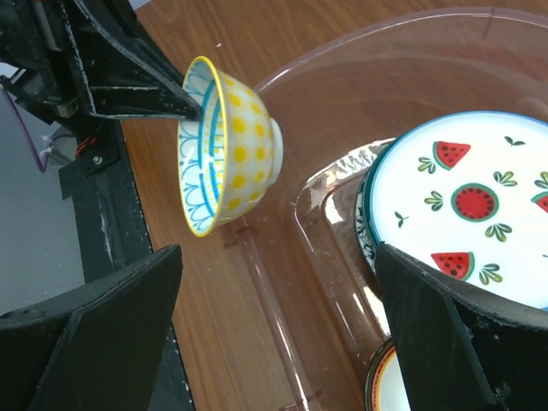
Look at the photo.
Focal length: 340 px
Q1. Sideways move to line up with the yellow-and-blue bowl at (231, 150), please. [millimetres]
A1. Left: 25 mm.

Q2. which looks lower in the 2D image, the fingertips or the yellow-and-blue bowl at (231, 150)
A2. The fingertips.

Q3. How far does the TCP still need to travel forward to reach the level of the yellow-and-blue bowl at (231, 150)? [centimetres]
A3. 6.0 cm.

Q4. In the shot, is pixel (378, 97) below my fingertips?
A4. No.

